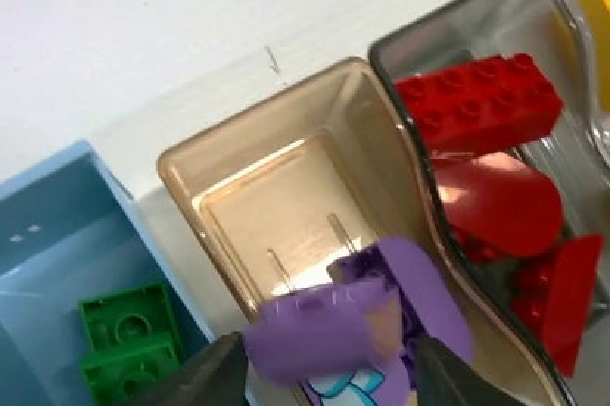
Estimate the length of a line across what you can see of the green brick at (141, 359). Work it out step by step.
Actual span ≈ 3.3 cm
Edges: (89, 385), (174, 344)
Span in the image = sqrt((174 - 89)^2 + (385 - 344)^2) = 94 px
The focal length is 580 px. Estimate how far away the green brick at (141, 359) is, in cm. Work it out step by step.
Depth = focal length * actual span / span in the image = 580 * 3.3 / 94 = 20.4 cm
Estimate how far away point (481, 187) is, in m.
0.237
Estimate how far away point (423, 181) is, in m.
0.212
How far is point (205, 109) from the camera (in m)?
0.249
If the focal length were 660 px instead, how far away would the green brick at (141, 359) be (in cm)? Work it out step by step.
Depth = focal length * actual span / span in the image = 660 * 3.3 / 94 = 23.2 cm
